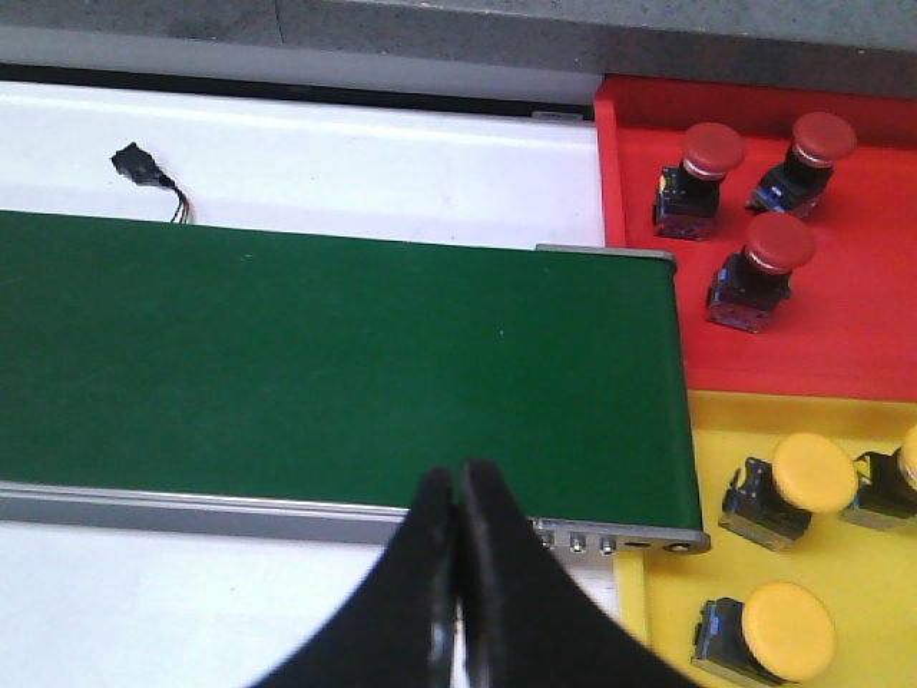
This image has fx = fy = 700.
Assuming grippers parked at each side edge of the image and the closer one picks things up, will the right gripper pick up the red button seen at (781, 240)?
yes
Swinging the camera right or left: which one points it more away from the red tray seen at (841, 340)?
left
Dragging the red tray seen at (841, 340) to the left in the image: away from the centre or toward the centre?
toward the centre
